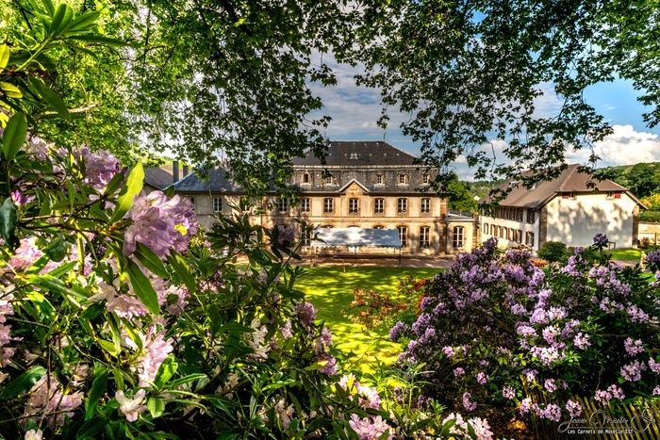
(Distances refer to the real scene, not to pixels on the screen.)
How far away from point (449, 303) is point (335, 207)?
26026mm

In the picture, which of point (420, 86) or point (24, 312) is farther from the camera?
point (420, 86)

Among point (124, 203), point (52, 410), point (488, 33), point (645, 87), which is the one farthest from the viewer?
point (645, 87)

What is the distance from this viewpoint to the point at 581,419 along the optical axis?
11.7 feet

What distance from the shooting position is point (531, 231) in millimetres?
32188

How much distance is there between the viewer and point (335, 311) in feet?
41.0

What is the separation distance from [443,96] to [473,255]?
3.04 m

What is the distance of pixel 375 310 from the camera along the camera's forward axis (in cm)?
1197

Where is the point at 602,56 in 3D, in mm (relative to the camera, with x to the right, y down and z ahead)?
(6015, -3628, 7695)

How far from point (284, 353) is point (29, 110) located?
1.18m

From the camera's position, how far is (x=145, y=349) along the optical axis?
1.01m

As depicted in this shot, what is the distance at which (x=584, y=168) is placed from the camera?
18.5 feet

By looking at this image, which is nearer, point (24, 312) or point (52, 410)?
point (52, 410)

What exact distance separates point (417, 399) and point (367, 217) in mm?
26314

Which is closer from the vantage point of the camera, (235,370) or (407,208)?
(235,370)

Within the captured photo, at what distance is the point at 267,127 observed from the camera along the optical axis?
16.7 ft

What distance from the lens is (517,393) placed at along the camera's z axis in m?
4.09

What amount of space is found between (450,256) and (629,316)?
89.1 ft

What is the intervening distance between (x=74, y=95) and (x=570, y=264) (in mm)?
11687

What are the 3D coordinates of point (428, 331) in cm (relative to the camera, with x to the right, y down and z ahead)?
(119, 134, 419)

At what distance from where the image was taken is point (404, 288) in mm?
13375

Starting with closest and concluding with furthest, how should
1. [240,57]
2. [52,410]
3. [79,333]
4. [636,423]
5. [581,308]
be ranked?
[52,410] < [79,333] < [636,423] < [581,308] < [240,57]

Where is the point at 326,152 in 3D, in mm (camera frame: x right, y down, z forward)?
(-53, -1090, 5586)
